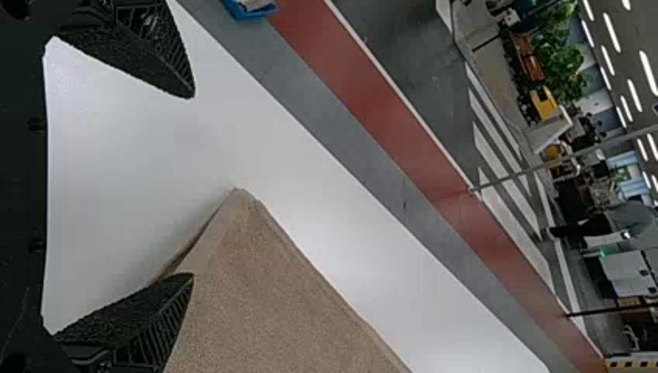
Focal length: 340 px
Question: What is the depth value of the point at <374, 195>, in metres?
Answer: Around 2.08 m.

Question: What is the depth value of the point at <48, 308>, in metres?
Answer: Around 0.19 m.

Question: What is the depth value of the point at <422, 84>, in metres?
Answer: Around 3.56 m.

Question: What is the depth value of the point at <540, 299>, in metres?
Answer: Around 3.87 m.

